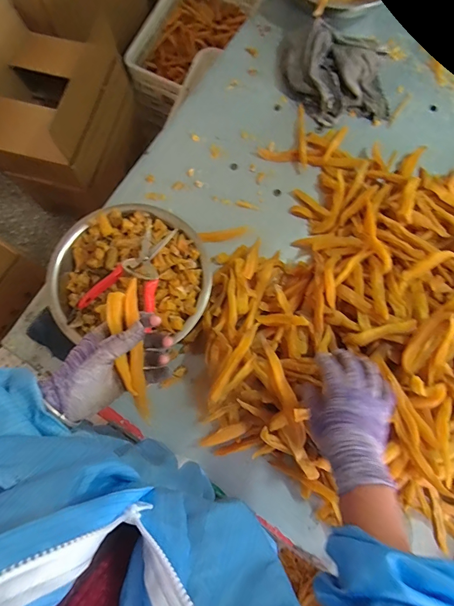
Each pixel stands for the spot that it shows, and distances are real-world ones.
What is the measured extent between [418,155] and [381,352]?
15.50 inches

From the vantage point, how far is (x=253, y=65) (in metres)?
0.782

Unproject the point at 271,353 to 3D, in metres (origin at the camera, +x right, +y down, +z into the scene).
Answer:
(0.068, 0.077, 0.567)

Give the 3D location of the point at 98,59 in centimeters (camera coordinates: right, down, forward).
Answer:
(-37.7, -71.5, 109.4)

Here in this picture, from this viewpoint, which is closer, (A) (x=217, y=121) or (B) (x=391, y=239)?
(B) (x=391, y=239)

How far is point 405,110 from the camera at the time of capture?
0.756 m

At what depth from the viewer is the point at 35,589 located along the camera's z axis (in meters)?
0.171

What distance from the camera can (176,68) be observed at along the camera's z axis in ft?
4.825

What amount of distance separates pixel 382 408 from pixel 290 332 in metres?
0.194

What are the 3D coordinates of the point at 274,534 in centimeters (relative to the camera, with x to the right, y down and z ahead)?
(7.8, 38.0, 61.0)

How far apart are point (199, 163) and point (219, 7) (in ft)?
3.934

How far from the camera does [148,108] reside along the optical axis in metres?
1.512

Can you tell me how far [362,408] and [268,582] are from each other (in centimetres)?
22.6

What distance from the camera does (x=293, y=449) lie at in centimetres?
57.5

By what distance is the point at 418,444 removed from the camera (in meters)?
0.508

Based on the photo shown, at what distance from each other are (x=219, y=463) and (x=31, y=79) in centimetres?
134.1

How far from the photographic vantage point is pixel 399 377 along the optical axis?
1.909 feet

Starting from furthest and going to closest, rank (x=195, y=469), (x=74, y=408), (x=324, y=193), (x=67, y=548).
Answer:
(x=324, y=193) > (x=195, y=469) > (x=74, y=408) > (x=67, y=548)

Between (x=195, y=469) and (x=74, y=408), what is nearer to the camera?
(x=74, y=408)

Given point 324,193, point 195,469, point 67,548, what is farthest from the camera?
point 324,193

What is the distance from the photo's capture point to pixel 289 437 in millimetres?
573

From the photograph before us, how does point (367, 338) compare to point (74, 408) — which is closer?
point (74, 408)

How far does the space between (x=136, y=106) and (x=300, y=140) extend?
104.9cm
